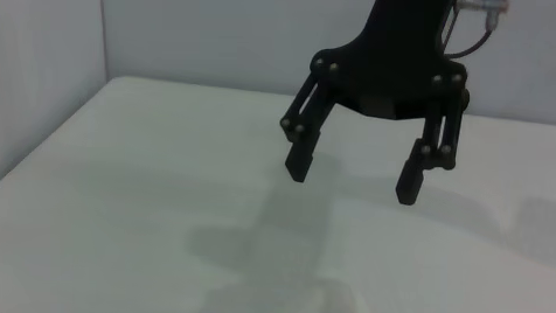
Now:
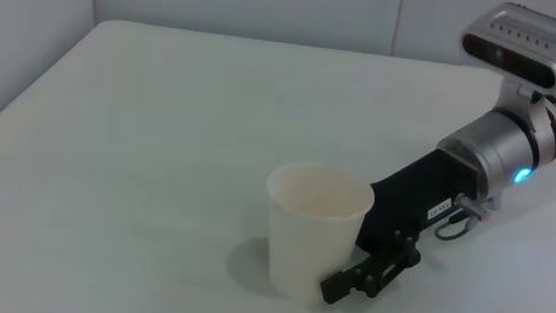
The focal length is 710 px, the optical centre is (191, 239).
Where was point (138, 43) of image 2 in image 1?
[148, 99]
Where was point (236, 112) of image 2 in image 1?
[245, 163]
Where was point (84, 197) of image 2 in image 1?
[97, 248]
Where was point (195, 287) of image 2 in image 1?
out of view
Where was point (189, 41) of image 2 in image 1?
[198, 96]
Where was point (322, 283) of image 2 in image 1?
moved
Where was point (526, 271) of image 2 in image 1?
out of view
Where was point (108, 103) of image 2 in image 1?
[119, 156]
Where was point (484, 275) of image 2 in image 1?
out of view
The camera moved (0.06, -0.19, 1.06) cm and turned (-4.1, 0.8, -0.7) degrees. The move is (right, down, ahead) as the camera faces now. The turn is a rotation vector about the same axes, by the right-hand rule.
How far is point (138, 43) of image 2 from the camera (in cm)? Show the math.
In image 1: (148, 99)
Lens distortion: small
Without the rotation = (148, 99) rotated by (4.1, -0.8, 0.7) degrees = (139, 45)
Shift in y = 45 − 43 = 2 px, too small to triangulate
Depth ≈ 89.1 cm
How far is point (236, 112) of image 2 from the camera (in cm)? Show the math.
In image 1: (245, 163)
Lens distortion: small
Without the rotation = (245, 163) rotated by (4.1, -0.8, 0.7) degrees = (237, 112)
Shift in x = 237 − 236 = 1 px, too small to triangulate
Depth ≈ 75.7 cm
